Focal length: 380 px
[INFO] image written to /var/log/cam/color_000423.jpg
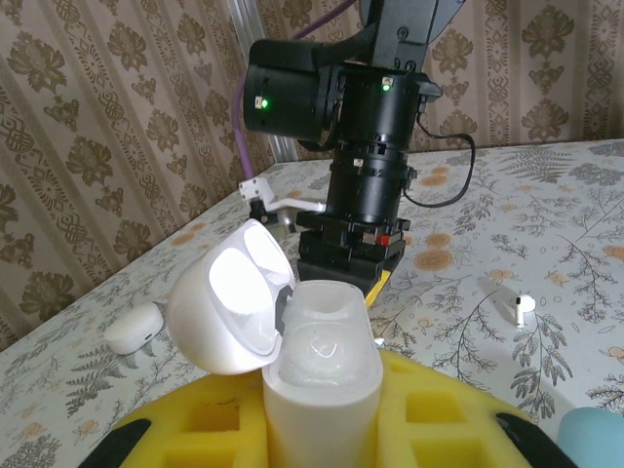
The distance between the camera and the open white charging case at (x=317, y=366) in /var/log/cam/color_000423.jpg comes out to 6.8cm.
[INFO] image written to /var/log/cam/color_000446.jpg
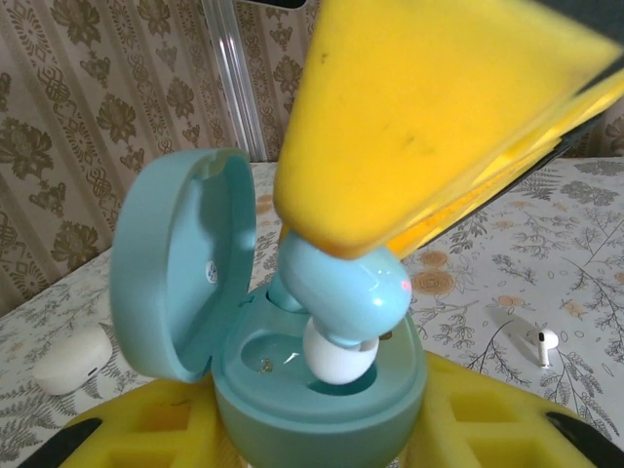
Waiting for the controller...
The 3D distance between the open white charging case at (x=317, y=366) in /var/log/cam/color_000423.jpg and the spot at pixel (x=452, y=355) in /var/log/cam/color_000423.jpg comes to 25.5cm.
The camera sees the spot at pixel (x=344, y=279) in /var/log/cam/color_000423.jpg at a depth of 27.1cm.
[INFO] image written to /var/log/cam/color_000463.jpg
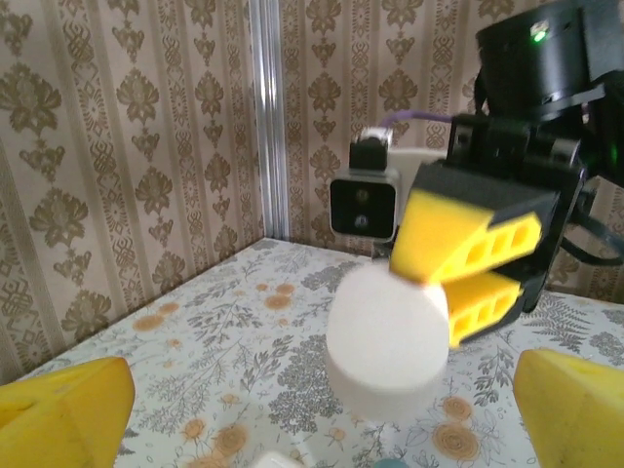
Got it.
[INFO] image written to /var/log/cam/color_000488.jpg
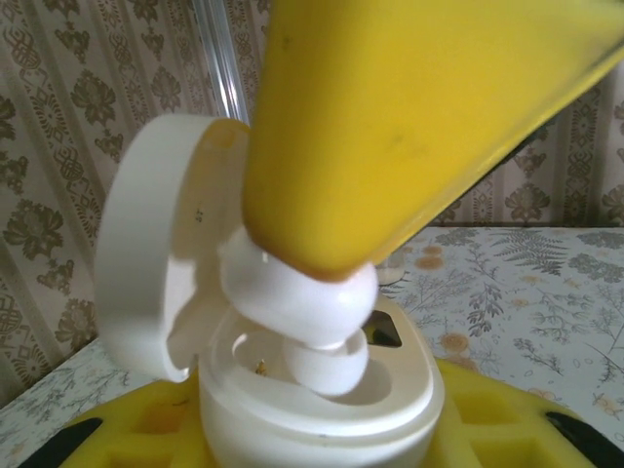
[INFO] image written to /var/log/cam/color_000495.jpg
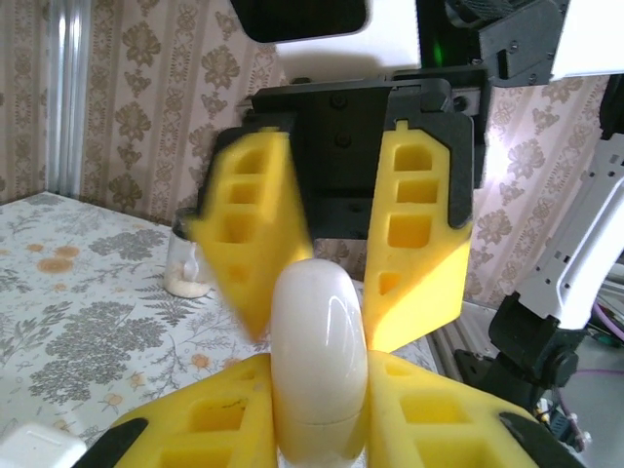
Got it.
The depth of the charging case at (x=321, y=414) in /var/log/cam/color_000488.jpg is 4.6cm.
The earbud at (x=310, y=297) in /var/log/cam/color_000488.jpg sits 4.6cm from the camera.
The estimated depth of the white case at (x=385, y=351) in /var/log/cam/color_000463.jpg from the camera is 11.7cm.
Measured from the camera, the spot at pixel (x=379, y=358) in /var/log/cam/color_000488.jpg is 6.0cm away.
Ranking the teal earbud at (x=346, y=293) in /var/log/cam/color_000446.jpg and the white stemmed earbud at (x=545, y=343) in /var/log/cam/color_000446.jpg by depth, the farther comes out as the white stemmed earbud.
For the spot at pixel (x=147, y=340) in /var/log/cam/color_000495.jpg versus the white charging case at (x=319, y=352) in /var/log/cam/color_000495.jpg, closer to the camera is the white charging case at (x=319, y=352) in /var/log/cam/color_000495.jpg.
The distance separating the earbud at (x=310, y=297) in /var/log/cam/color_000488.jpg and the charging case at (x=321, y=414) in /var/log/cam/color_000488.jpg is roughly 1.4cm.
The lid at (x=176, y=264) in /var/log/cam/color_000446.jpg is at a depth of 6.9cm.
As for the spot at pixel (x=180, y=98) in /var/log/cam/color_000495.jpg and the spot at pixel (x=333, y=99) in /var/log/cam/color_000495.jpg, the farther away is the spot at pixel (x=180, y=98) in /var/log/cam/color_000495.jpg.
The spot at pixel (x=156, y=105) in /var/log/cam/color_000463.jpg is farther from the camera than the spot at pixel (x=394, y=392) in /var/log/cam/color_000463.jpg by 44.5cm.
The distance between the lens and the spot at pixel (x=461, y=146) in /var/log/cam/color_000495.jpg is 10.7cm.
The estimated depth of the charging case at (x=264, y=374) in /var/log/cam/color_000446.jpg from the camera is 6.2cm.
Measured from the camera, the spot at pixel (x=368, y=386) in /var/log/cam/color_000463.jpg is 11.0cm away.
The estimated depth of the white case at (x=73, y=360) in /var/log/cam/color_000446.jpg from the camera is 30.9cm.
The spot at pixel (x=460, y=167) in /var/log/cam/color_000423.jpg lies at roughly 60.4cm from the camera.
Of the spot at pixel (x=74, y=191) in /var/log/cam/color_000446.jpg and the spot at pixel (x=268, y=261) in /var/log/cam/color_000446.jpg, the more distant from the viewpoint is the spot at pixel (x=74, y=191) in /var/log/cam/color_000446.jpg.
